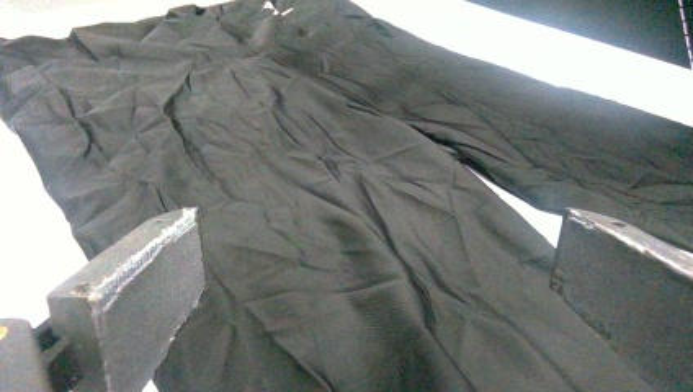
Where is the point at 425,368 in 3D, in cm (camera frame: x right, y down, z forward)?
(3.2, 6.9, 14.1)

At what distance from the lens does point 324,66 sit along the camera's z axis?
0.32 meters

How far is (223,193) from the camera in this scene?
199mm

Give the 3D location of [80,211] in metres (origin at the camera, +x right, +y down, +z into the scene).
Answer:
(-0.135, 0.008, 0.179)

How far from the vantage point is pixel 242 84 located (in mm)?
282

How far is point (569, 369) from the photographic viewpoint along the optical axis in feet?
0.50

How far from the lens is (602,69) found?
401mm

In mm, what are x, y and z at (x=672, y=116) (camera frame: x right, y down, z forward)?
(308, -75, 334)

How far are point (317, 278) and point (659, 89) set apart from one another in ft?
1.44

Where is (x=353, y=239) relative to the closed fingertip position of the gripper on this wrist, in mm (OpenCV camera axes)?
(-6, 15, 72)

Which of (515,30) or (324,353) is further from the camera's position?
(515,30)

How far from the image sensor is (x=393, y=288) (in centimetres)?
16.9

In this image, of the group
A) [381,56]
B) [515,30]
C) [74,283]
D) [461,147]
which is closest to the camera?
[74,283]

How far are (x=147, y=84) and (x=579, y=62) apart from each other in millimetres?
447

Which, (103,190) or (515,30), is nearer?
(103,190)

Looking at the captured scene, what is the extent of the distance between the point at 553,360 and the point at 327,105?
216 millimetres

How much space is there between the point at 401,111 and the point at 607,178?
157mm

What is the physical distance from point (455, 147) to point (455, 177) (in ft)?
0.12

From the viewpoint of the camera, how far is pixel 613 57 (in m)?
0.43

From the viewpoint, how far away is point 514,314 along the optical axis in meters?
0.17

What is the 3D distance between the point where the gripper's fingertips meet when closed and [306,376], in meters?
0.07

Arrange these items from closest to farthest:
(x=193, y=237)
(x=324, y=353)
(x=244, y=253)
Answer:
1. (x=193, y=237)
2. (x=324, y=353)
3. (x=244, y=253)

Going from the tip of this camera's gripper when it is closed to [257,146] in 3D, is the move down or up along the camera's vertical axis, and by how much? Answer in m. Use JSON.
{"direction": "up", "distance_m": 0.040}

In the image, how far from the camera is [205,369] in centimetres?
13.4

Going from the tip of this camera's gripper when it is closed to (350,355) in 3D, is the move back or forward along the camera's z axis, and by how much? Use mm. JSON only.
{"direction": "forward", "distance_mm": 31}

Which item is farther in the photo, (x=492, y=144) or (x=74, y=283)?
(x=492, y=144)

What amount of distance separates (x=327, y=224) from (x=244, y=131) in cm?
9.6
